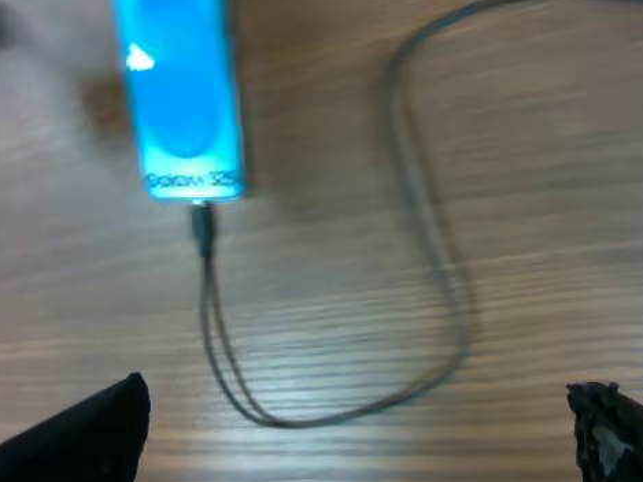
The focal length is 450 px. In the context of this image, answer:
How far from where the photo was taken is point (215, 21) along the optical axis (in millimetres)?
246

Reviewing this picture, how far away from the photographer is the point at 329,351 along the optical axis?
0.934 feet

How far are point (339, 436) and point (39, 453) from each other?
0.258 m

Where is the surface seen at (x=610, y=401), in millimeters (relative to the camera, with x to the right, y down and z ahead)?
(54, 30, 79)

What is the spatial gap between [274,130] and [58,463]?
21.2 centimetres

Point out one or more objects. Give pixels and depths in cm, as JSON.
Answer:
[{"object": "charger", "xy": [439, 274], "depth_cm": 24.9}]

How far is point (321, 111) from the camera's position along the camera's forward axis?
24.8cm

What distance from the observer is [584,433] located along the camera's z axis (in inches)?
3.43

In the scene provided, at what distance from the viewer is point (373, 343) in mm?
273

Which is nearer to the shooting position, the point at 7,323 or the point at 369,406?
the point at 369,406

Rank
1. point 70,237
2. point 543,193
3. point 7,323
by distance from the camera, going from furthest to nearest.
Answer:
point 7,323
point 70,237
point 543,193

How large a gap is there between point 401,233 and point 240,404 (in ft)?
0.563

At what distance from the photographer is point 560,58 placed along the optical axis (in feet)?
0.666

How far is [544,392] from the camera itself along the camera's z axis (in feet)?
0.807

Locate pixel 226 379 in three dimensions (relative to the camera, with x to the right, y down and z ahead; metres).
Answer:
(-0.065, 0.097, 0.317)

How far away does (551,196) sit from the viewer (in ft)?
0.719

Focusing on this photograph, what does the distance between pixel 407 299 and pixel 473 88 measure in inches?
4.79

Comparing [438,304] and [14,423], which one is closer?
[438,304]
